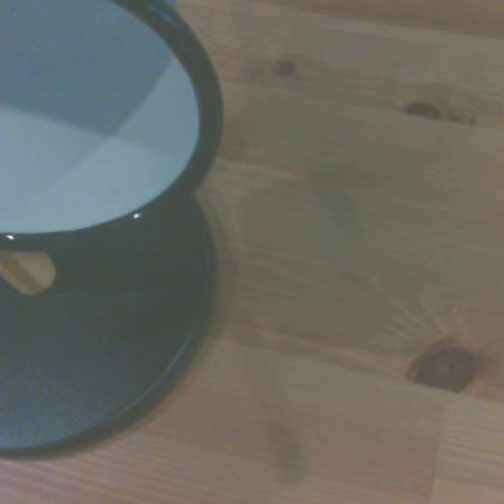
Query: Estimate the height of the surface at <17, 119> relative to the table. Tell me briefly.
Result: Its height is 0.122 m.
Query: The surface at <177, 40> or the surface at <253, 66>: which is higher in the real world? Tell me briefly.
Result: The surface at <177, 40> is higher.
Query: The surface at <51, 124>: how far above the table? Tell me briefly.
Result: It's 0.122 m up.
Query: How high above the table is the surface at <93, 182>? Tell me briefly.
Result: Its height is 0.120 m.
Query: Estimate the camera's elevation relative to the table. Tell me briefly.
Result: The camera is at 0.285 m.
